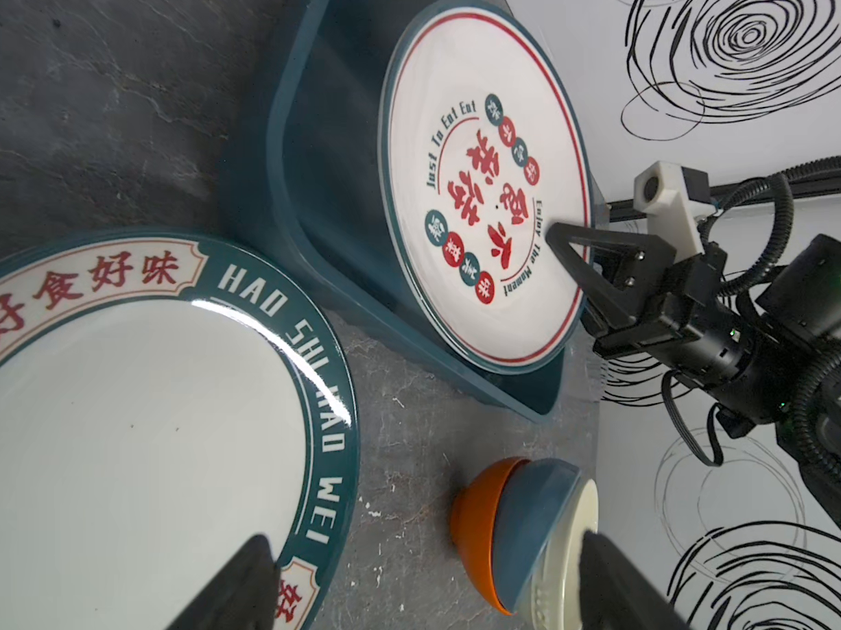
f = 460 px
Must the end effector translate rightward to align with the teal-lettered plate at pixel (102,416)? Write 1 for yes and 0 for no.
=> 0
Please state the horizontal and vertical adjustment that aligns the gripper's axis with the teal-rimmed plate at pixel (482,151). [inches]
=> It's 1.4 inches right and 1.3 inches up.
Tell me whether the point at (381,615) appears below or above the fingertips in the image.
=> The point at (381,615) appears below the fingertips in the image.
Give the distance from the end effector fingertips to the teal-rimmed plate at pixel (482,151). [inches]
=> My estimate: 8.9 inches.
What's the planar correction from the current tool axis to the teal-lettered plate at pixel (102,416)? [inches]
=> You'd move 4.9 inches left and 1.3 inches down.
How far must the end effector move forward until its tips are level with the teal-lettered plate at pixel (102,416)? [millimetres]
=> Still 79 millimetres.
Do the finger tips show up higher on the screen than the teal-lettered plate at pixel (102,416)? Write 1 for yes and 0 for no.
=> 0.
